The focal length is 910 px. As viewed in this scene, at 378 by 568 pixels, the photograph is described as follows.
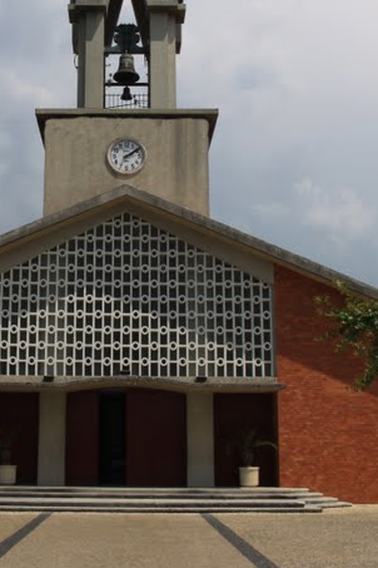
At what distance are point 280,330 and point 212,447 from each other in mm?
3542

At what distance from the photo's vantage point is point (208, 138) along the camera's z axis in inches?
1095

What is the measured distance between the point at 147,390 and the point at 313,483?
4.84 metres

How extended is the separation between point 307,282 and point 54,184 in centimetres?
845

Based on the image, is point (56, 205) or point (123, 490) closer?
point (123, 490)

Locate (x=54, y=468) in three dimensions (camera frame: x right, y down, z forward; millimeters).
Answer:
(-3479, 4724, 23614)

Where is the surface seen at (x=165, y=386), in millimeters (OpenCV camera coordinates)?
(-590, 2525, 22784)

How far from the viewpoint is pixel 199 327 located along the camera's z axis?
2321 centimetres

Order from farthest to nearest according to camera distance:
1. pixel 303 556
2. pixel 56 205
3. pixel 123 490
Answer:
1. pixel 56 205
2. pixel 123 490
3. pixel 303 556

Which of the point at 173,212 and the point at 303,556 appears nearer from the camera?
the point at 303,556

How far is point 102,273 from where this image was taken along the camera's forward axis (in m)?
23.4

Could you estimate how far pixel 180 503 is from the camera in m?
21.3

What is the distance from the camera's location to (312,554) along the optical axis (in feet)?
44.0

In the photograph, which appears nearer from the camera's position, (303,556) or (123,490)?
(303,556)

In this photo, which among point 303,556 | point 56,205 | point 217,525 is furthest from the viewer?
point 56,205

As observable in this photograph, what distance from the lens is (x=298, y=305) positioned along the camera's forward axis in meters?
23.3

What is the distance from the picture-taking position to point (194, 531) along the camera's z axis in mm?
16885

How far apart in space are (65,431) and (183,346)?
13.0 ft

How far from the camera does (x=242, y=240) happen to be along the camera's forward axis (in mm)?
23024

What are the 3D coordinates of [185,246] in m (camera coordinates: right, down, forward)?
(-0.09, -0.98, 23.69)

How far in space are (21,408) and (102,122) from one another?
886 cm

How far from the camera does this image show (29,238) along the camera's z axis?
23054mm

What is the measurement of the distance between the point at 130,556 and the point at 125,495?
8.57m
